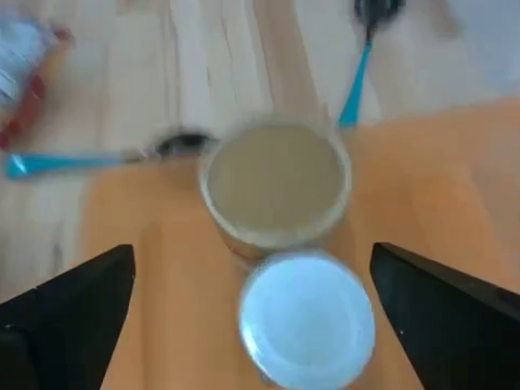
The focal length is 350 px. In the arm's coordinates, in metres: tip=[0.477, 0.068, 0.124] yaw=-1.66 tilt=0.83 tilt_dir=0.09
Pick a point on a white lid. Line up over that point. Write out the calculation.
White lid: pixel (304, 319)
Spot straight below the gripper: (264, 273)
Offset right in the picture ≈ 0.012 m
Offset up in the picture ≈ -0.016 m
Picture right, in the arm's axes = (cos(yaw), sin(yaw)) = (cos(-1.66), sin(-1.66)) = (-0.089, -0.996)
Picture up, in the arm's axes = (-sin(yaw), cos(yaw)) = (0.996, -0.089)
Move = offset right × picture right + offset up × picture up = 0.012 × (-0.089, -0.996) + (-0.016) × (0.996, -0.089) = (-0.017, -0.011) m
Goal = tip + move = (0.477, 0.068) + (-0.017, -0.011) = (0.460, 0.057) m
Length of the move = √((-0.017)² + (-0.011)²) = 0.02025 m
Already lined up (within 0.02 m)? 0.02025 ≥ 0.02, so no
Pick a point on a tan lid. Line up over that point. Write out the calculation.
Tan lid: pixel (277, 190)
Spot straight below the gripper: (264, 273)
Offset right in the picture ≈ 0.006 m
Offset up in the picture ≈ 0.032 m
Picture right, in the arm's axes = (cos(yaw), sin(yaw)) = (cos(-1.66), sin(-1.66)) = (-0.089, -0.996)
Picture up, in the arm's axes = (-sin(yaw), cos(yaw)) = (0.996, -0.089)
Move = offset right × picture right + offset up × picture up = 0.006 × (-0.089, -0.996) + 0.032 × (0.996, -0.089) = (0.031, -0.009) m
Goal = tip + move = (0.477, 0.068) + (0.031, -0.009) = (0.508, 0.059) m
Length of the move = √(0.031² + (-0.009)²) = 0.032 m
Already lined up (within 0.02 m)? 0.032 ≥ 0.02, so no
